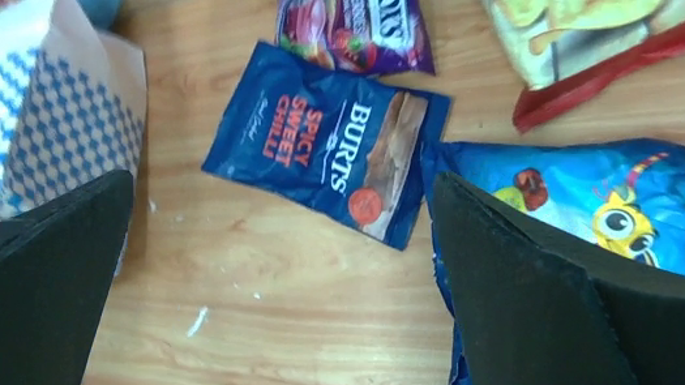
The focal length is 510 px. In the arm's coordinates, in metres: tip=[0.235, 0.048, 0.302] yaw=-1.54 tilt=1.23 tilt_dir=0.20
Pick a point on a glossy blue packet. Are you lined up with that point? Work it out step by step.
Glossy blue packet: pixel (324, 138)
Going straight down, the gripper lands at: (457, 250)
Error right in the picture ≈ -0.100 m
Error up in the picture ≈ 0.096 m
Picture right, in the arm's axes = (cos(yaw), sin(yaw)) = (cos(-1.54), sin(-1.54)) = (0.031, -1.000)
Picture up, in the arm's axes = (-sin(yaw), cos(yaw)) = (1.000, 0.031)
Move = error right · picture right + error up · picture up = -0.100 · (0.031, -1.000) + 0.096 · (1.000, 0.031) = (0.093, 0.103) m
Target = tip + move = (0.235, 0.048) + (0.093, 0.103) = (0.328, 0.151) m
Length of the move = √(0.093² + 0.103²) = 0.139 m
Lined up (within 0.02 m)? 0.139 ≥ 0.02, so no
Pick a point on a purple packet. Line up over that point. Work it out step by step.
Purple packet: pixel (359, 24)
Going straight down, the gripper lands at: (457, 250)
Error right in the picture ≈ -0.061 m
Error up in the picture ≈ 0.197 m
Picture right, in the arm's axes = (cos(yaw), sin(yaw)) = (cos(-1.54), sin(-1.54)) = (0.031, -1.000)
Picture up, in the arm's axes = (-sin(yaw), cos(yaw)) = (1.000, 0.031)
Move = error right · picture right + error up · picture up = -0.061 · (0.031, -1.000) + 0.197 · (1.000, 0.031) = (0.195, 0.067) m
Target = tip + move = (0.235, 0.048) + (0.195, 0.067) = (0.430, 0.115) m
Length of the move = √(0.195² + 0.067²) = 0.206 m
Lined up already (within 0.02 m)? 0.206 ≥ 0.02, so no
